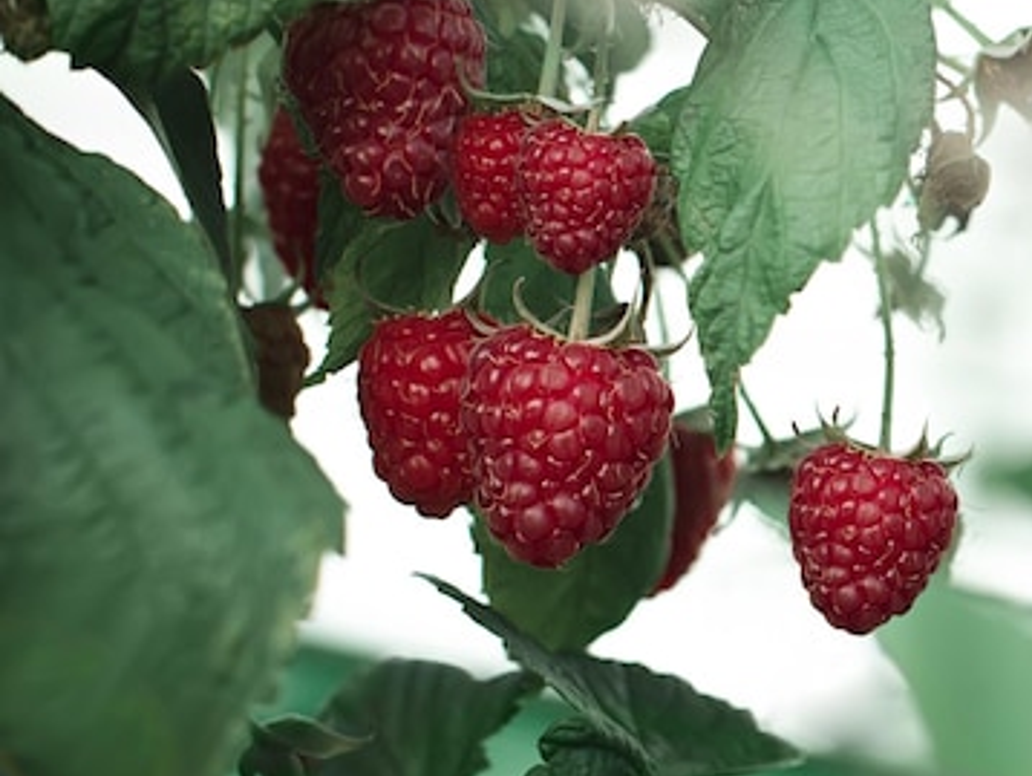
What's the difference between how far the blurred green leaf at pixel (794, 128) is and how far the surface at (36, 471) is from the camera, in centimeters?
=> 5.1
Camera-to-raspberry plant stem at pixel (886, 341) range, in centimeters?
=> 35.0
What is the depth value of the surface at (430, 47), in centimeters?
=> 30.9
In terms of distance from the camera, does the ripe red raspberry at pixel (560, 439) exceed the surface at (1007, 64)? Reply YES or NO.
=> NO
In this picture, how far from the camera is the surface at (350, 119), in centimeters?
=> 30.7
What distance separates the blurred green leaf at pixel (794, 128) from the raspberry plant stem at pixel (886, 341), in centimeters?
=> 5.0
